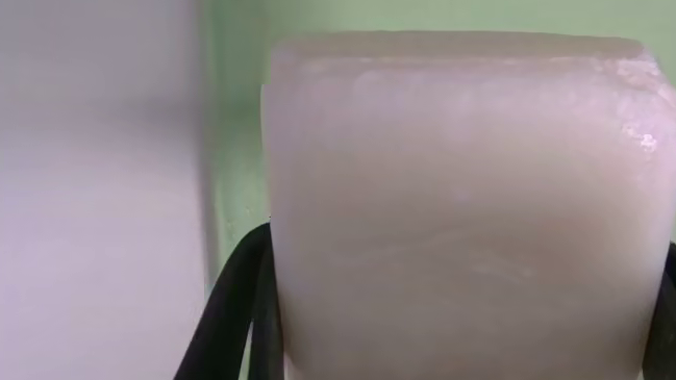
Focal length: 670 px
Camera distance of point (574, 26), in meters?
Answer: 0.246 meters
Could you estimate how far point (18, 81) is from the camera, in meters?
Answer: 0.242 meters
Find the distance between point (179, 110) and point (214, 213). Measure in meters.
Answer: 0.038 meters
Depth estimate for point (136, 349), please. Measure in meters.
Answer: 0.261 meters
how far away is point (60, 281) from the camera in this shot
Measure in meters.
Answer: 0.255 meters
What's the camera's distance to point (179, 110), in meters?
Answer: 0.246 meters
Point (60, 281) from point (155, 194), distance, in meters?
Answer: 0.049 meters
